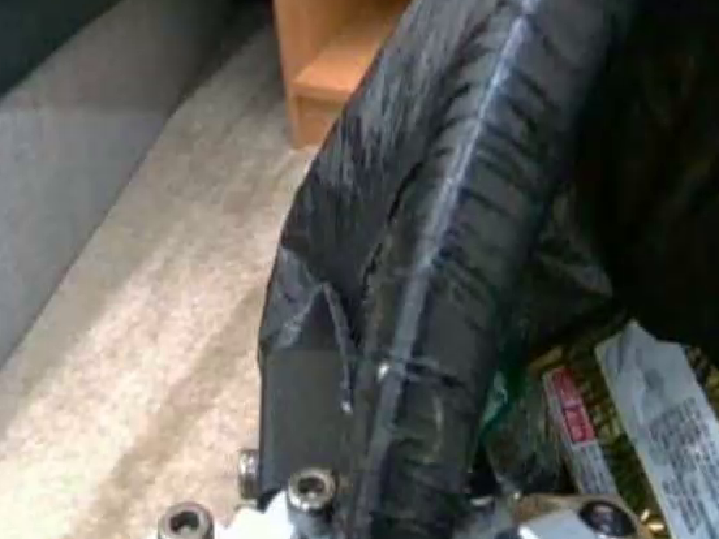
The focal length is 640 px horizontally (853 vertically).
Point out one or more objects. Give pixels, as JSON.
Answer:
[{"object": "gold-and-white snack wrapper", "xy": [670, 427]}]

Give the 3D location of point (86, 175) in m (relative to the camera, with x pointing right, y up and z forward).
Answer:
(-0.316, 0.082, 0.710)

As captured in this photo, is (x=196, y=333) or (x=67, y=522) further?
(x=196, y=333)

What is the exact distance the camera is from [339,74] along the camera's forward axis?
779 mm

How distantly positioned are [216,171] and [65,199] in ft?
0.65

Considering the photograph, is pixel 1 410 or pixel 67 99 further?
pixel 67 99

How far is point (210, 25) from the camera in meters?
1.02

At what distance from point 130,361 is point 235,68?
1.636 feet

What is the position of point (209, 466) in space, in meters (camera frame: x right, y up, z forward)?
(-0.126, -0.124, 0.514)

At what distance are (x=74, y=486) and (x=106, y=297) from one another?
0.20 m

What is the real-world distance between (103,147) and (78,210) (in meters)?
0.07

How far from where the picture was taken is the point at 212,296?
0.66 meters

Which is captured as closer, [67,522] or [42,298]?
[67,522]

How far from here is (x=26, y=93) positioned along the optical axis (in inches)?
23.70

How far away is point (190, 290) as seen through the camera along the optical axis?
66.5 centimetres

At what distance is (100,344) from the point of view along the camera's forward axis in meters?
0.62

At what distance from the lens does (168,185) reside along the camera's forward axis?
79.5 centimetres

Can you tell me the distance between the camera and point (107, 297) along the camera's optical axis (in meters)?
0.67
